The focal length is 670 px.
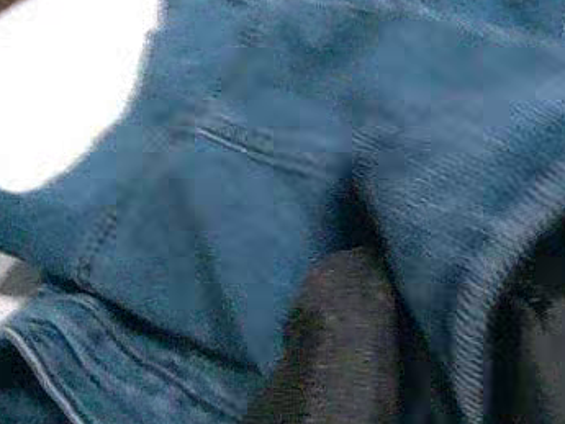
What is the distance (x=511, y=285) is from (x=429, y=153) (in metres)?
0.03

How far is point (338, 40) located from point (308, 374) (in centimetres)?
16.4

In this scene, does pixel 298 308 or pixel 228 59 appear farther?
pixel 228 59

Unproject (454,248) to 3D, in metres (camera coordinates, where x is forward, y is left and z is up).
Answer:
(0.072, -0.019, -0.004)

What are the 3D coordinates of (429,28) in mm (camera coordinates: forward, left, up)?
(180, -41, 51)

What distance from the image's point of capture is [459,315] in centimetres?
6.8

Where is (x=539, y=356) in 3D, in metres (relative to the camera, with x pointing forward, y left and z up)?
(0.060, -0.025, -0.014)

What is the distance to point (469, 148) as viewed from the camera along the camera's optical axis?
0.08 meters

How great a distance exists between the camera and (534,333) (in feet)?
0.20

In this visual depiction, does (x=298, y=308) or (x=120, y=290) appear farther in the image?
(x=120, y=290)

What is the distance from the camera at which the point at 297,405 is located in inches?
2.42

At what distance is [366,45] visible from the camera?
0.20 meters

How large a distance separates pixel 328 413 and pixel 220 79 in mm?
201

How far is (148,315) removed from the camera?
190mm

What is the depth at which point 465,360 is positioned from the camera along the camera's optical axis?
0.07 m

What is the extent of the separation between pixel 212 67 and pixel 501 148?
0.674 feet

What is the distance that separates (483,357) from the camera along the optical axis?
0.07 meters

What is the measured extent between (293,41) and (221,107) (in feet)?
0.11

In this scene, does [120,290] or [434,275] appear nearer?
[434,275]

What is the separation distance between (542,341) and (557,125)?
0.03m

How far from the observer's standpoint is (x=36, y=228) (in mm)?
250
